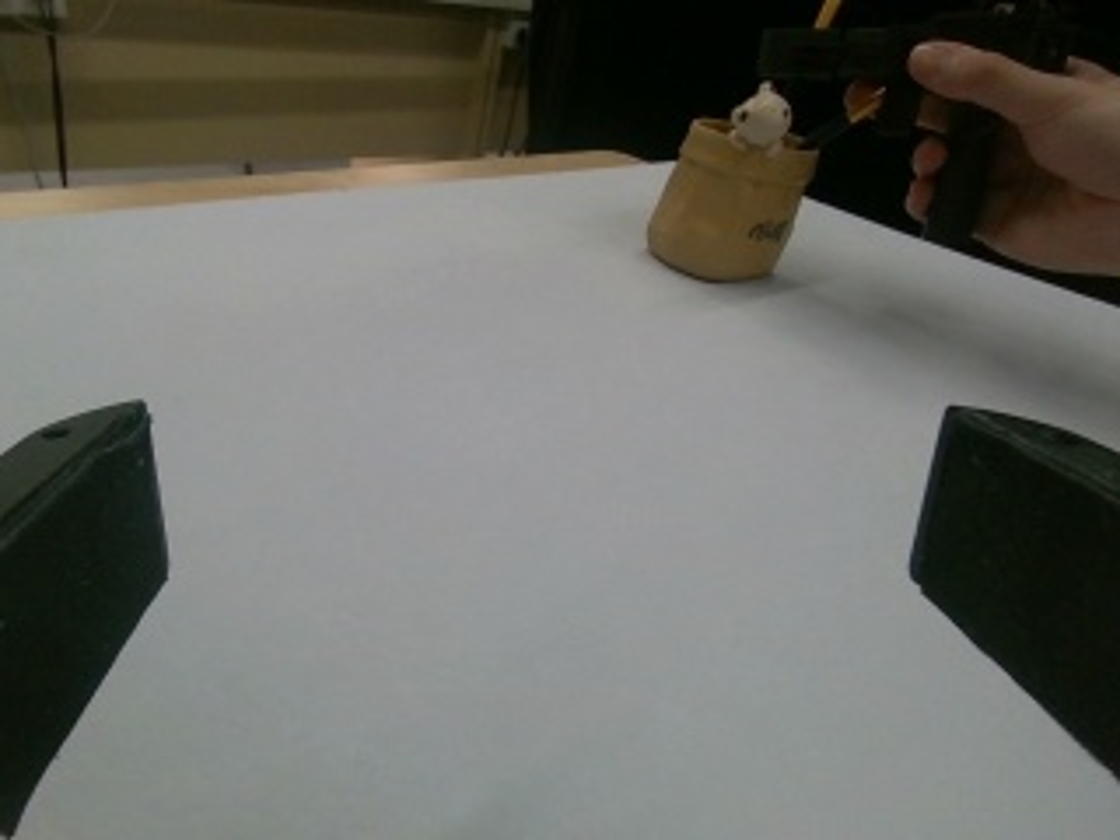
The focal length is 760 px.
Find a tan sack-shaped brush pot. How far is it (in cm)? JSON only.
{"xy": [733, 187], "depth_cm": 41.3}
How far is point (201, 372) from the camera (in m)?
0.28
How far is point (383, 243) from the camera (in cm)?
41.6
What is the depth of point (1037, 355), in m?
0.42
